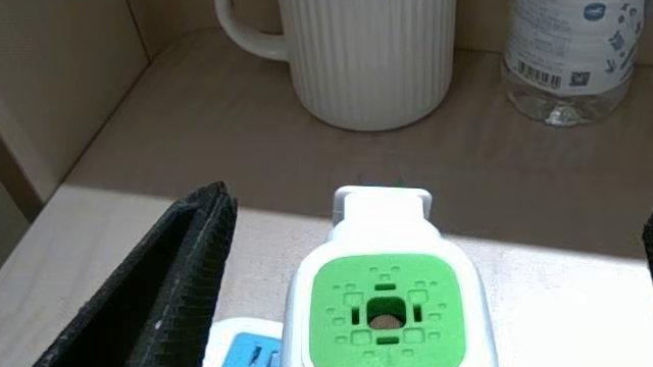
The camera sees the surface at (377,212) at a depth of 16.8 centimetres.
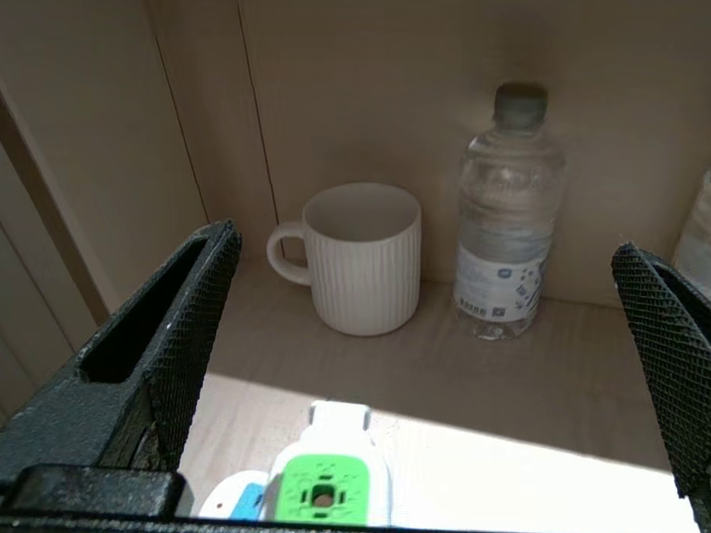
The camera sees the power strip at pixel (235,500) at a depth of 25.6 centimetres.
